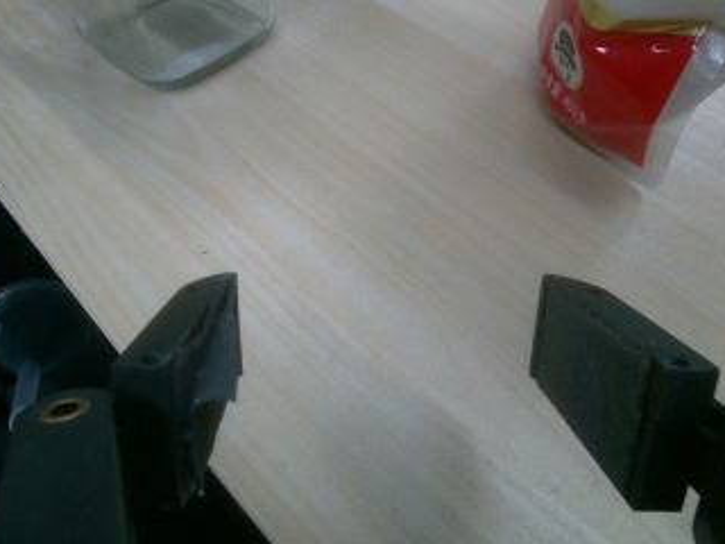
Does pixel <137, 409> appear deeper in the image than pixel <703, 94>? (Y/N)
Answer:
N
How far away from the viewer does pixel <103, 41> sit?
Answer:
22.0cm
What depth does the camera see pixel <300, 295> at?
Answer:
15.9cm
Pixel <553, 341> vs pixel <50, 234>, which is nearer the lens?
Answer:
Pixel <553, 341>
